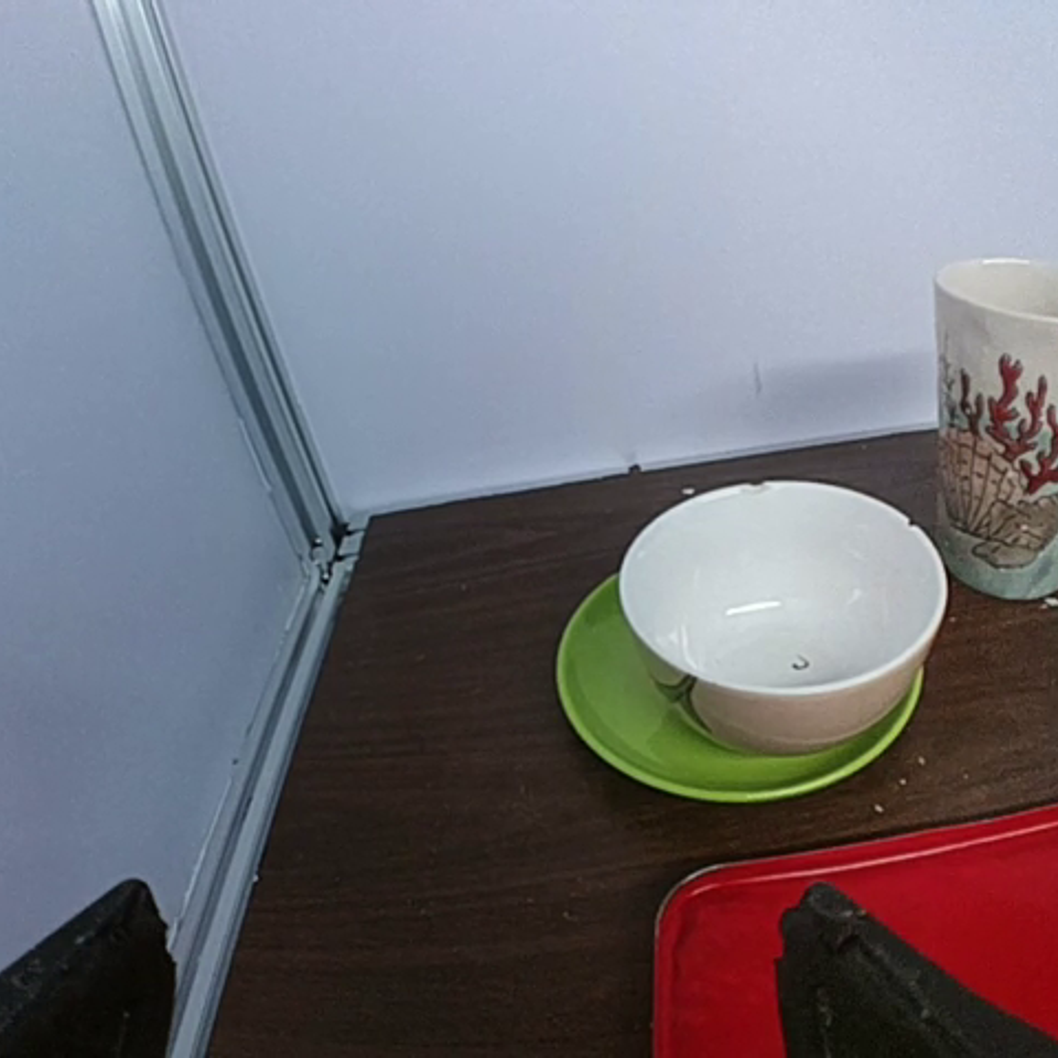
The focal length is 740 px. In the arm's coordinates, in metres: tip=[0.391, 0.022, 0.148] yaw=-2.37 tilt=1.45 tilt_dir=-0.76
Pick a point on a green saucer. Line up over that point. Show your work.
Green saucer: pixel (620, 715)
Going straight down, the gripper lands: below the picture
Offset right in the picture ≈ 0.030 m
Offset up in the picture ≈ 0.155 m
Picture right, in the arm's axes = (cos(yaw), sin(yaw)) = (cos(-2.37), sin(-2.37)) = (-0.717, -0.697)
Picture up, in the arm's axes = (-sin(yaw), cos(yaw)) = (0.697, -0.717)
Move = offset right × picture right + offset up × picture up = 0.030 × (-0.717, -0.697) + 0.155 × (0.697, -0.717) = (0.087, -0.132) m
Goal = tip + move = (0.391, 0.022) + (0.087, -0.132) = (0.478, -0.110) m
Distance to move = √(0.087² + (-0.132)²) = 0.158 m
Lined up before the move (within 0.02 m)? 0.158 ≥ 0.02, so no
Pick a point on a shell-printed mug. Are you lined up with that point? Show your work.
Shell-printed mug: pixel (1043, 362)
Going straight down, the gripper lands: below the picture
Offset right in the picture ≈ 0.215 m
Offset up in the picture ≈ 0.168 m
Picture right, in the arm's axes = (cos(yaw), sin(yaw)) = (cos(-2.37), sin(-2.37)) = (-0.717, -0.697)
Picture up, in the arm's axes = (-sin(yaw), cos(yaw)) = (0.697, -0.717)
Move = offset right × picture right + offset up × picture up = 0.215 × (-0.717, -0.697) + 0.168 × (0.697, -0.717) = (-0.037, -0.270) m
Goal = tip + move = (0.391, 0.022) + (-0.037, -0.270) = (0.354, -0.248) m
Distance to move = √((-0.037)² + (-0.270)²) = 0.273 m
Lined up (within 0.02 m)? 0.273 ≥ 0.02, so no
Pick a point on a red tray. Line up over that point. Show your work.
Red tray: pixel (1028, 904)
Going straight down, the gripper lands: below the picture
Offset right in the picture ≈ 0.152 m
Offset up in the picture ≈ 0.037 m
Picture right, in the arm's axes = (cos(yaw), sin(yaw)) = (cos(-2.37), sin(-2.37)) = (-0.717, -0.697)
Picture up, in the arm's axes = (-sin(yaw), cos(yaw)) = (0.697, -0.717)
Move = offset right × picture right + offset up × picture up = 0.152 × (-0.717, -0.697) + 0.037 × (0.697, -0.717) = (-0.083, -0.132) m
Goal = tip + move = (0.391, 0.022) + (-0.083, -0.132) = (0.308, -0.110) m
Distance to move = √((-0.083)² + (-0.132)²) = 0.156 m
Lined up before the move (within 0.02 m)? 0.156 ≥ 0.02, so no
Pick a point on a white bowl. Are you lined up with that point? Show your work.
White bowl: pixel (792, 596)
Going straight down, the gripper lands: below the picture
Offset right in the picture ≈ 0.111 m
Offset up in the picture ≈ 0.183 m
Picture right, in the arm's axes = (cos(yaw), sin(yaw)) = (cos(-2.37), sin(-2.37)) = (-0.717, -0.697)
Picture up, in the arm's axes = (-sin(yaw), cos(yaw)) = (0.697, -0.717)
Move = offset right × picture right + offset up × picture up = 0.111 × (-0.717, -0.697) + 0.183 × (0.697, -0.717) = (0.048, -0.209) m
Goal = tip + move = (0.391, 0.022) + (0.048, -0.209) = (0.439, -0.187) m
Distance to move = √(0.048² + (-0.209)²) = 0.214 m
Lined up (within 0.02 m)? 0.214 ≥ 0.02, so no
